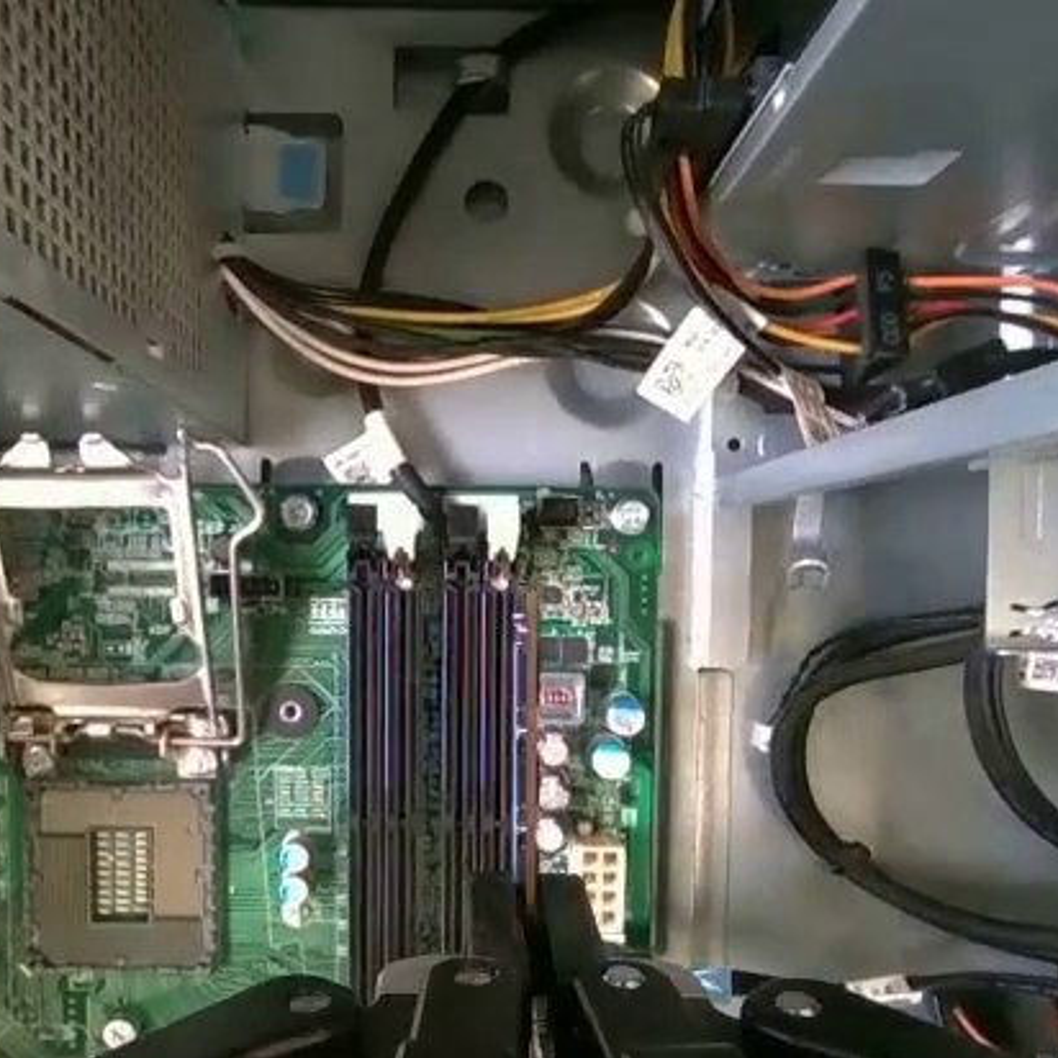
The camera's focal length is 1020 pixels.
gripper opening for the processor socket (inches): 1.6
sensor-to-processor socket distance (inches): 8.8
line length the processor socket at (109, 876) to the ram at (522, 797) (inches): 3.7
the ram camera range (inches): 8.6
